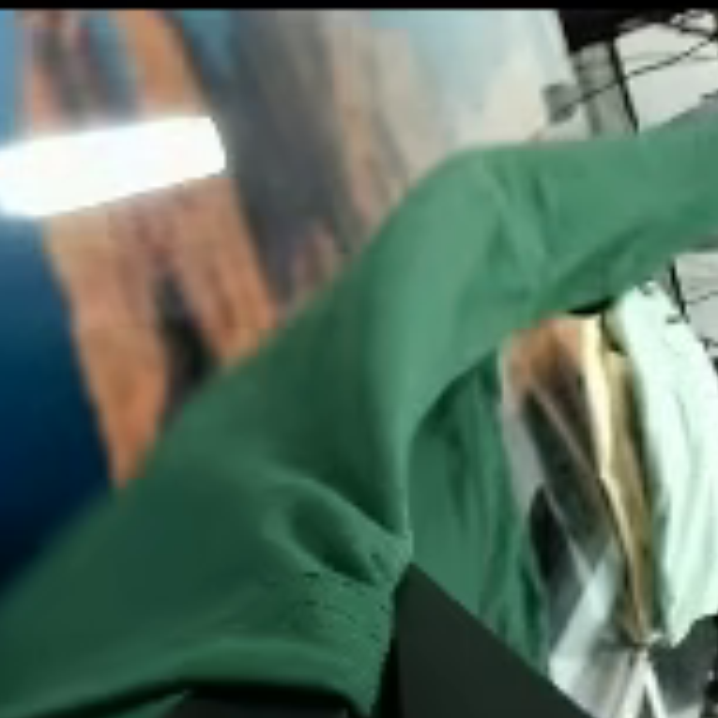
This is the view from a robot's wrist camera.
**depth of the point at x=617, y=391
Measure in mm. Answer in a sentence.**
The distance between the lens and the point at x=617, y=391 is 996 mm.

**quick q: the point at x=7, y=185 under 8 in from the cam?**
nope

